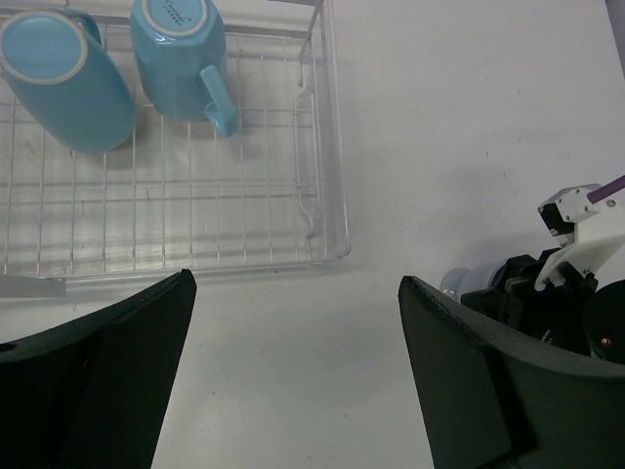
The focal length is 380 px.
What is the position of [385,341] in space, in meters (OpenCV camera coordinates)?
(0.088, 0.123, 0.451)

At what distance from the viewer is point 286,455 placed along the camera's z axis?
408mm

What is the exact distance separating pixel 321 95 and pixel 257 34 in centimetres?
10.6

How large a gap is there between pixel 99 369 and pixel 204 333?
33.5 centimetres

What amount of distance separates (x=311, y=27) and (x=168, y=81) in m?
0.177

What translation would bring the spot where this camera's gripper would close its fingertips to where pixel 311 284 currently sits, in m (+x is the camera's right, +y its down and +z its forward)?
(0.006, 0.037, 0.290)

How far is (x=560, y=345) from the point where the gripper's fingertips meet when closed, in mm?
239

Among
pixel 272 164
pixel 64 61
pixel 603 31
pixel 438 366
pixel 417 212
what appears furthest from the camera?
pixel 603 31

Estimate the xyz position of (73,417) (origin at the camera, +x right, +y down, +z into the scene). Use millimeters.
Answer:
(-48, 37, 77)

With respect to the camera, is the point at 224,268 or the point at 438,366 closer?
the point at 438,366

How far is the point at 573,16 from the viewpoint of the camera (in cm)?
60.2

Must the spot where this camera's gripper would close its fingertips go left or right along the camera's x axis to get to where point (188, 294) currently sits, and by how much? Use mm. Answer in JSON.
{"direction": "left", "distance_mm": 42}

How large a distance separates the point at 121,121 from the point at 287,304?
248 mm

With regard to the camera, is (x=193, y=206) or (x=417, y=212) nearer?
(x=193, y=206)

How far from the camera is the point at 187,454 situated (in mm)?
385

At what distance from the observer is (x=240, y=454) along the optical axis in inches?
15.63

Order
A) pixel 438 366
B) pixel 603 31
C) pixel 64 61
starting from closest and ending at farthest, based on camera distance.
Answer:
pixel 438 366, pixel 64 61, pixel 603 31

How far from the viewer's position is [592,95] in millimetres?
587

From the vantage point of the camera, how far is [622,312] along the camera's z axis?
0.687ft

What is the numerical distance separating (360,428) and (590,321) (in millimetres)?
291

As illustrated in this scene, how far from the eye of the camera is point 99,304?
1.264 feet

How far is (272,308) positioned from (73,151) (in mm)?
268

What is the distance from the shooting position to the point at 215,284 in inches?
16.34

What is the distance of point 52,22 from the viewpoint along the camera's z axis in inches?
10.64

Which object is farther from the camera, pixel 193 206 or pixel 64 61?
pixel 193 206

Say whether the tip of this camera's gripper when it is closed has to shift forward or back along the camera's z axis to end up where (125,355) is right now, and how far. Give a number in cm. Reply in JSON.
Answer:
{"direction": "back", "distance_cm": 5.3}

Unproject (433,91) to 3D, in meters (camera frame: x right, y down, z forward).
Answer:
(0.166, -0.198, 0.517)
